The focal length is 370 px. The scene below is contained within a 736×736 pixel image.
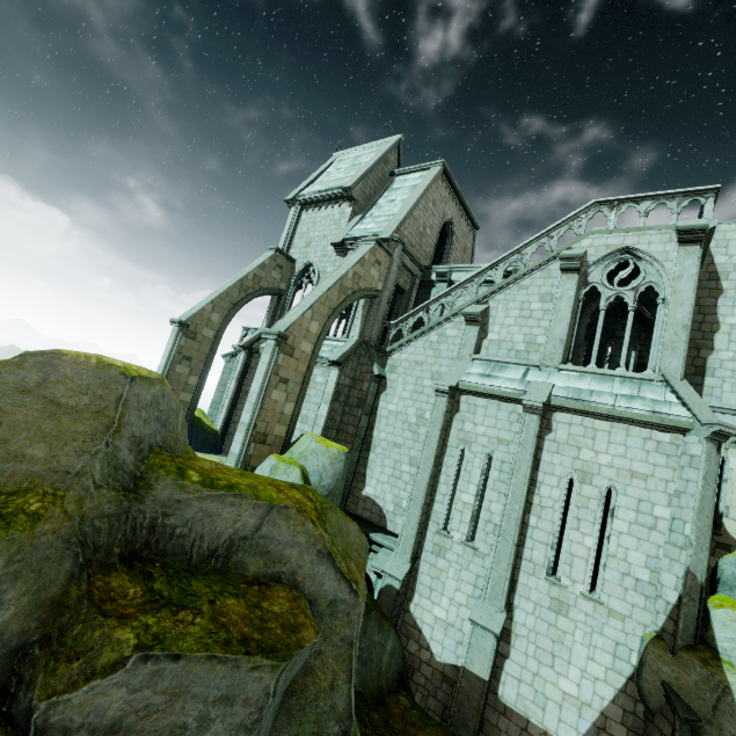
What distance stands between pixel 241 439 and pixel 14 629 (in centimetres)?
905

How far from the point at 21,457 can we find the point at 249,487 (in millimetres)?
3038

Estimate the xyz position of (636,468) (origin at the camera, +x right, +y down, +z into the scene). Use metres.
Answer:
(7.45, 2.79, 10.29)

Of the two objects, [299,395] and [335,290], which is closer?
[299,395]

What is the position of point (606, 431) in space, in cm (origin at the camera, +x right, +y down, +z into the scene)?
(702, 187, 1091)

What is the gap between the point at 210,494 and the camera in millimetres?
5886

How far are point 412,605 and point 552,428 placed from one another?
7454 mm

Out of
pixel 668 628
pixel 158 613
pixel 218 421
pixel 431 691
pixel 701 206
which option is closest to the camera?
pixel 158 613

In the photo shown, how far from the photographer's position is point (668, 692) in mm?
8400

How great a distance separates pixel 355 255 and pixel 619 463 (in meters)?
12.4

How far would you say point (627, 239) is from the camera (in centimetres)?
1282

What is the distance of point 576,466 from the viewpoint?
11086 mm

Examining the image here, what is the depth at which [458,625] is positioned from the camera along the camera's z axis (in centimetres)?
1148

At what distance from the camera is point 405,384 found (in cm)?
1631

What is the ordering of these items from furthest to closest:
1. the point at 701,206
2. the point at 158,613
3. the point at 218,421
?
the point at 218,421, the point at 701,206, the point at 158,613

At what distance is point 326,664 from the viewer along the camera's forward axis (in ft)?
19.4

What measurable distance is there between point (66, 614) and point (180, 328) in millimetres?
14997

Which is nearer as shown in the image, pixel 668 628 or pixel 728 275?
pixel 668 628

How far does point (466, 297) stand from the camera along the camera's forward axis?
61.4 feet

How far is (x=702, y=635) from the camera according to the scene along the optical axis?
8.80 meters

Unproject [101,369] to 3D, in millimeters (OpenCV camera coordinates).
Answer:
(-4054, 13, 5641)

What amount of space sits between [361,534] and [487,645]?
566 cm
